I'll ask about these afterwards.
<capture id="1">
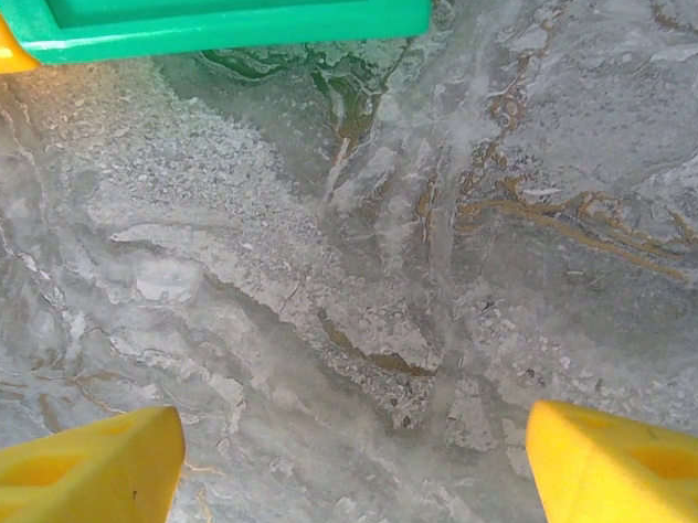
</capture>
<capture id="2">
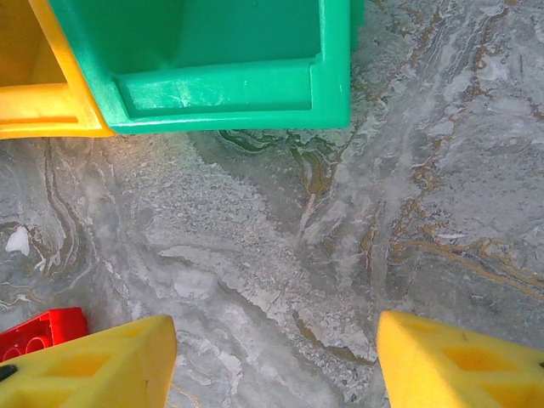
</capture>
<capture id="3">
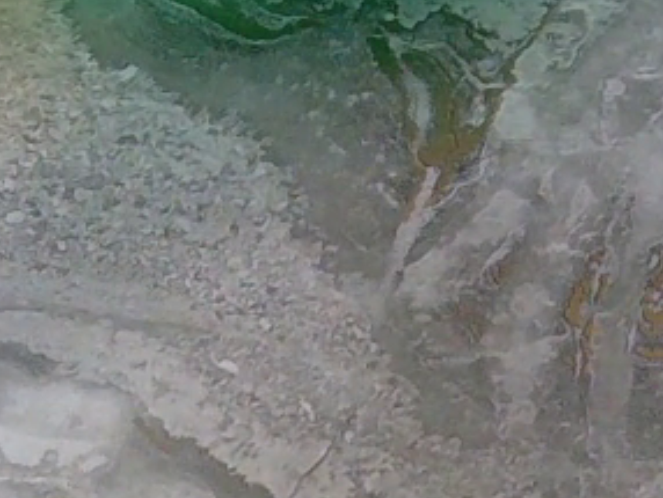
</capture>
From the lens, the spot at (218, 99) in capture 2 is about 14cm away.
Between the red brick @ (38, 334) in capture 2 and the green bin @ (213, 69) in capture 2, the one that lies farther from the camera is the red brick.
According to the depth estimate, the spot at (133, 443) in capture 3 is 15cm from the camera.
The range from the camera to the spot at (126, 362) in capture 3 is 16cm.
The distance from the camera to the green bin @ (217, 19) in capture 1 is 12cm.
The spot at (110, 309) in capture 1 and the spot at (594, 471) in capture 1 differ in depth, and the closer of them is the spot at (594, 471) in capture 1.
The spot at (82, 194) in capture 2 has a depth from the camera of 21cm.
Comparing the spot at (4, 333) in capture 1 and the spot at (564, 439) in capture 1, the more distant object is the spot at (4, 333) in capture 1.
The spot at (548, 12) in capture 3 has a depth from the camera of 16cm.
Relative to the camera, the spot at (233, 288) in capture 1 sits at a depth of 14cm.
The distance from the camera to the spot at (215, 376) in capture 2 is 16cm.
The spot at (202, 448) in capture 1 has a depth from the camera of 14cm.
